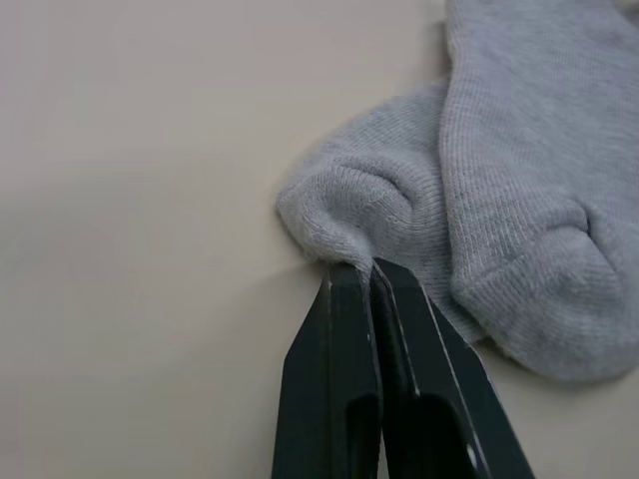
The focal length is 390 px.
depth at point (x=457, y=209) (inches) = 3.6
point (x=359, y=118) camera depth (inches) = 4.5
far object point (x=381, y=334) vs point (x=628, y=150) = point (x=628, y=150)
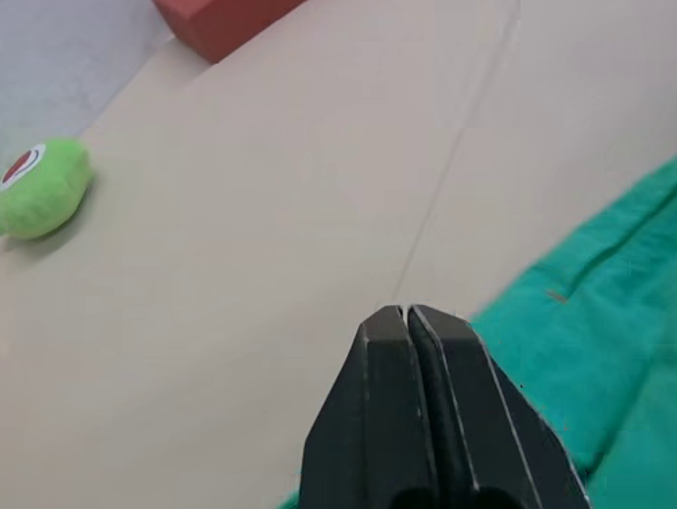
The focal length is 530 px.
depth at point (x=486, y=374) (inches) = 2.8
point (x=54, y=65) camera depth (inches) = 20.9
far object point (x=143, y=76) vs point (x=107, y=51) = point (x=143, y=76)
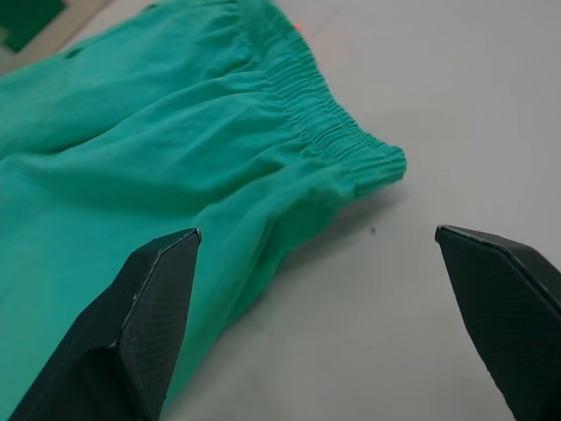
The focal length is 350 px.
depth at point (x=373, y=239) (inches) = 6.3
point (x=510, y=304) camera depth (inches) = 2.7
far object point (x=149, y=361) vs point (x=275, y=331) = point (x=275, y=331)
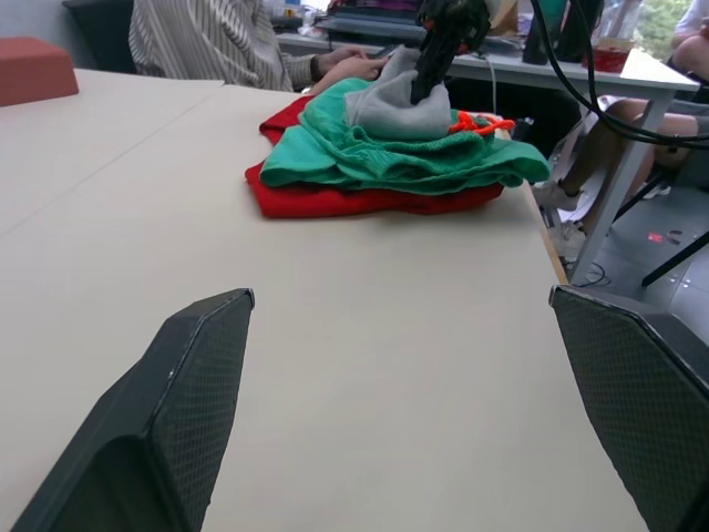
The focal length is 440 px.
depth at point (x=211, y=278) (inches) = 11.1
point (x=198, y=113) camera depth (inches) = 21.8
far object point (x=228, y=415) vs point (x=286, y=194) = point (x=286, y=194)
